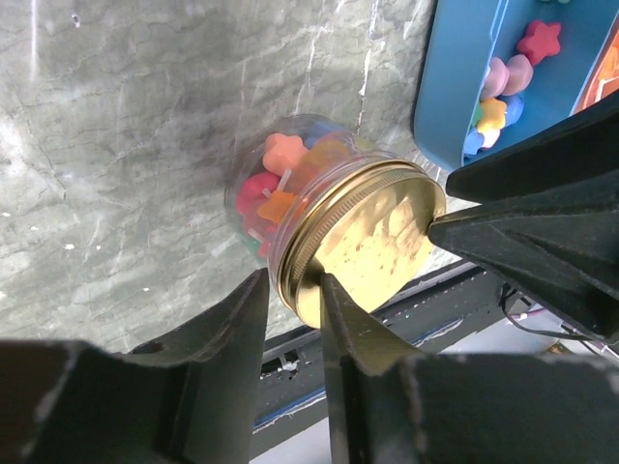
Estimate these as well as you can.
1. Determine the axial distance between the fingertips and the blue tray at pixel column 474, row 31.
about 100 mm
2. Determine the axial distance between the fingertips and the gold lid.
about 14 mm
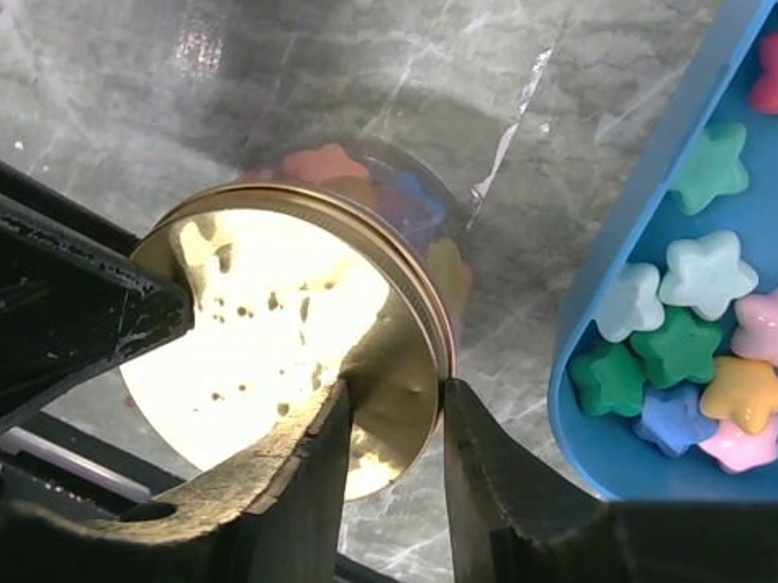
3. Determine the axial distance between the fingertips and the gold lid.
about 11 mm
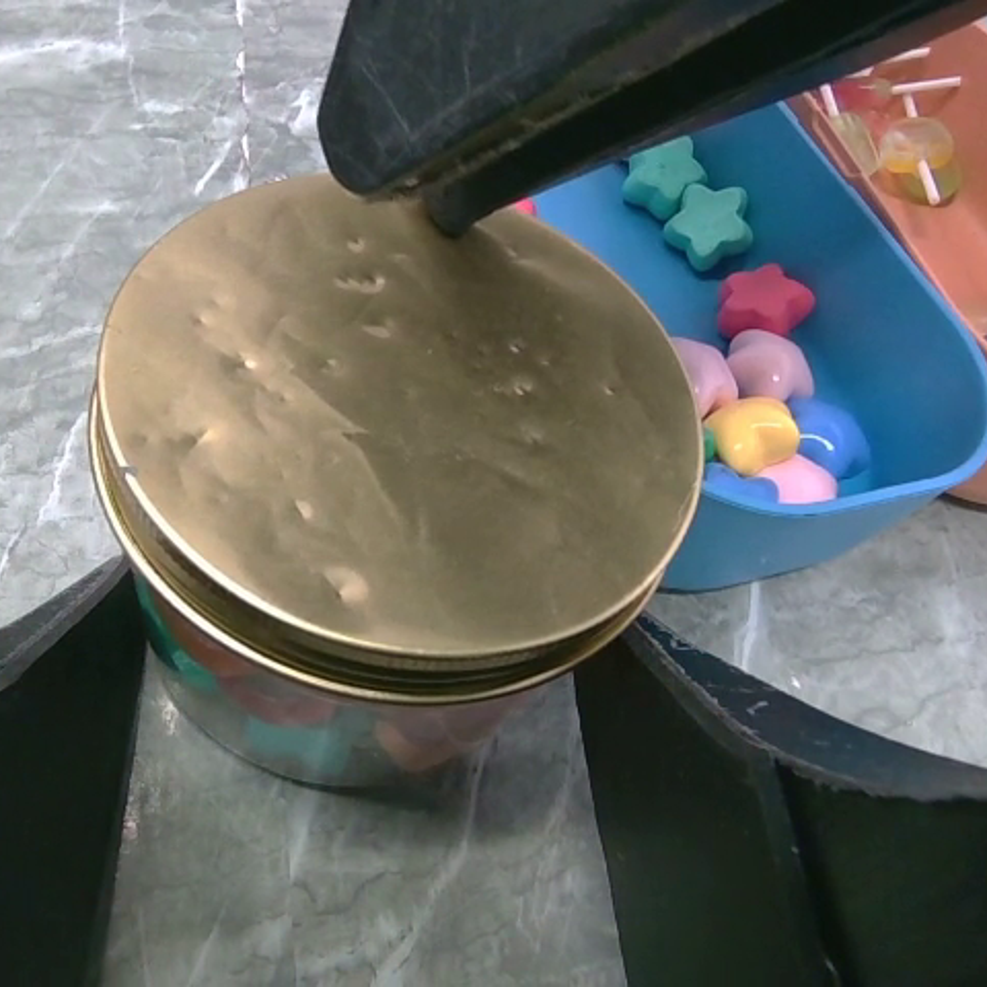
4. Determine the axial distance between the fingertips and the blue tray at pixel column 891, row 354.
about 67 mm
